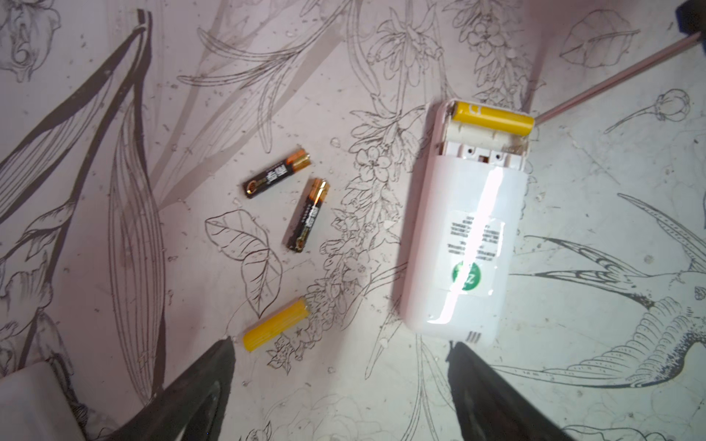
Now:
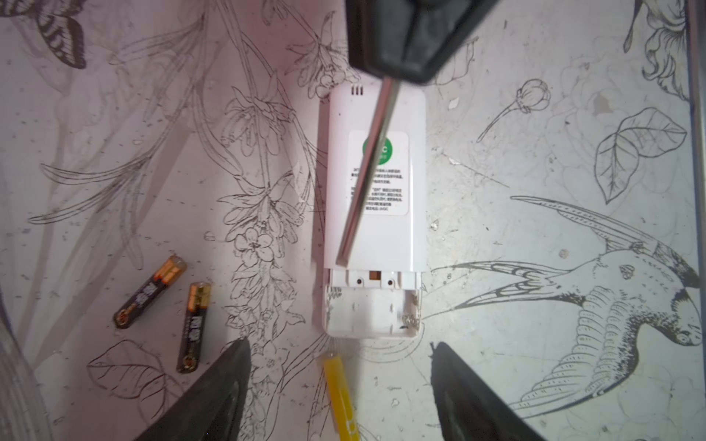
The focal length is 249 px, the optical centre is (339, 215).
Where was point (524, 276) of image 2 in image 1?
[606, 267]
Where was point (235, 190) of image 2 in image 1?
[369, 107]
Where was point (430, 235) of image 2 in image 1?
[533, 204]
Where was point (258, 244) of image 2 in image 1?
[377, 163]
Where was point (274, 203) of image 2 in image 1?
[400, 131]
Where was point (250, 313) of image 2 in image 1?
[355, 222]
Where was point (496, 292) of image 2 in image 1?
[576, 273]
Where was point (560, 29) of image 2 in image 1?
out of view
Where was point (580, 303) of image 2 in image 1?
[648, 307]
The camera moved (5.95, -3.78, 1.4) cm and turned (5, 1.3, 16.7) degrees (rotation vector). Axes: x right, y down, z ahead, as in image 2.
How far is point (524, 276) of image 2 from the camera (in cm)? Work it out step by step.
In image 1: (606, 267)
Lens distortion: small
Corrected for the turn = (606, 267) rotated by (-5, -1.3, -16.7) degrees = (603, 211)
Parallax in x = 603 - 524 = 79 px
Pixels from centre = 603 - 339 = 264 px
Depth = (focal length * move right - pixels from centre * move ahead) / parallax = (249 * 5.95 - 264 * 1.4) / 79 = (1481.55 - 369.6) / 79 = 1111.95 / 79 = 14.1 cm
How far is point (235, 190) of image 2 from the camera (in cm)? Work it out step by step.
In image 1: (369, 107)
Lens distortion: small
Corrected for the turn = (369, 107) rotated by (-5, -1.3, -16.7) degrees = (334, 129)
Parallax in x = 334 - 235 = 99 px
Pixels from centre = 334 - 339 = -5 px
Depth = (focal length * move right - pixels from centre * move ahead) / parallax = (249 * 5.95 - (-5) * 1.4) / 99 = (1481.55 - (-7)) / 99 = 1488.55 / 99 = 15.0 cm
